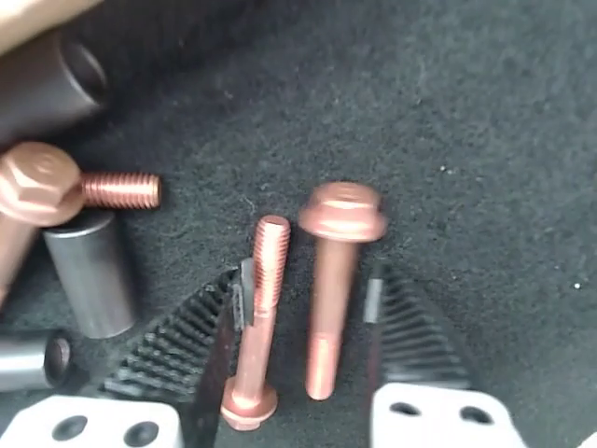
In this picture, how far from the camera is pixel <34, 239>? ~12.8 cm
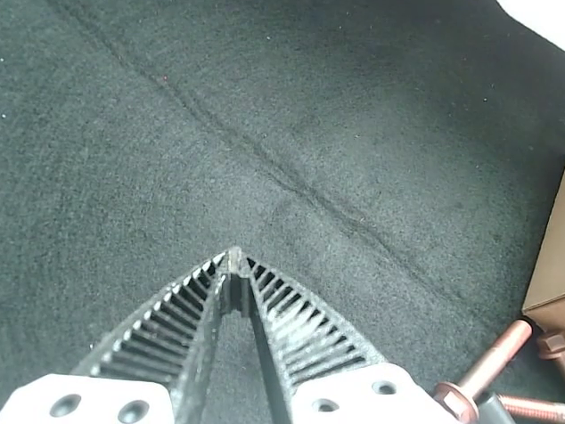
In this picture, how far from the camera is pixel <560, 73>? ~35.5 cm
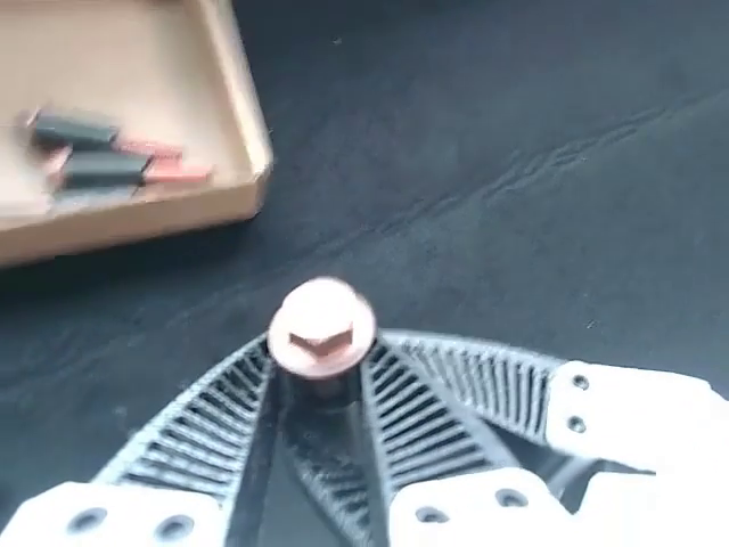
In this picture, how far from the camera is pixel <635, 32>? ~41.8 cm
